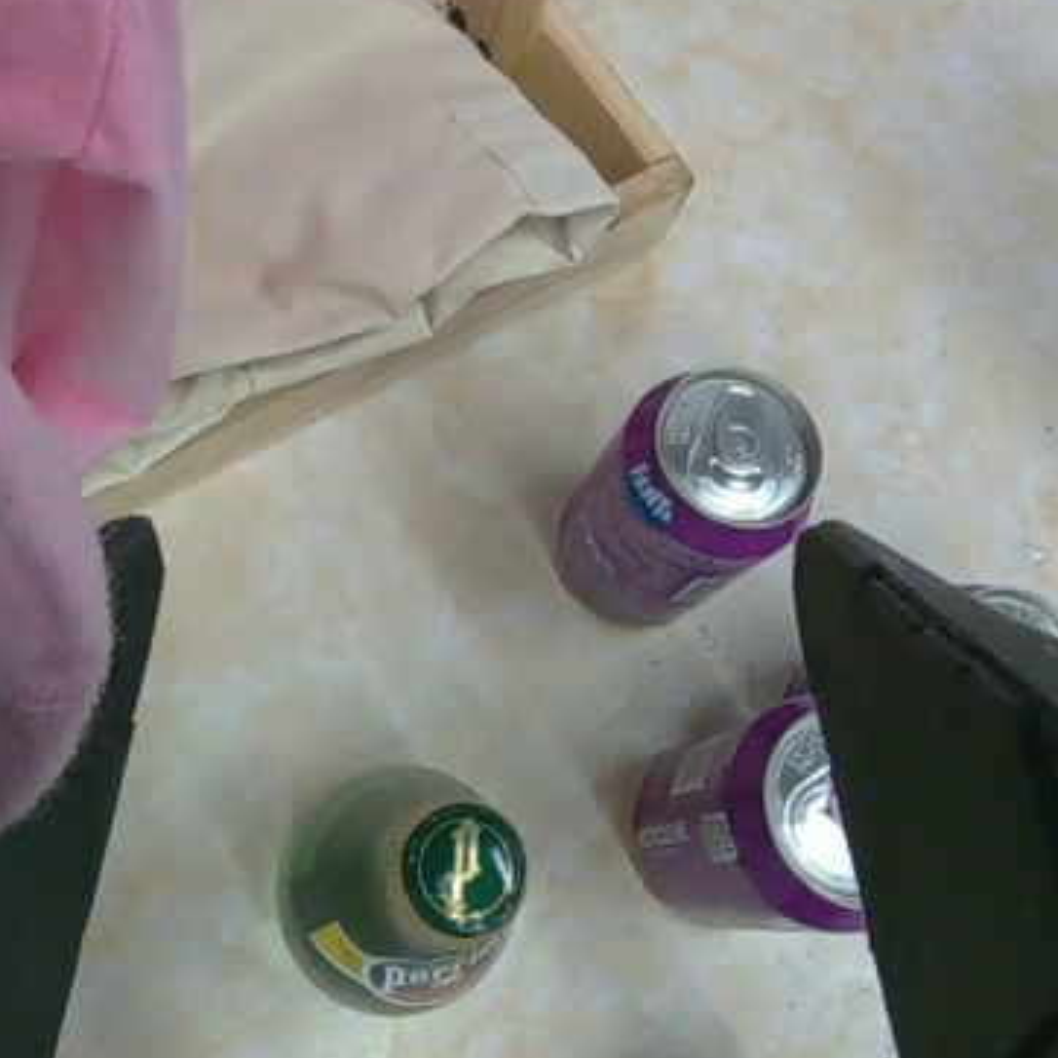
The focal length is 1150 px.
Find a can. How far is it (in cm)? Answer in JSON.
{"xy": [705, 483], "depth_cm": 34.8}
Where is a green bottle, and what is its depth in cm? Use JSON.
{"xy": [401, 892], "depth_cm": 22.1}
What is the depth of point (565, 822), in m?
0.41
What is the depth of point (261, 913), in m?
0.38
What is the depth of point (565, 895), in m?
0.40
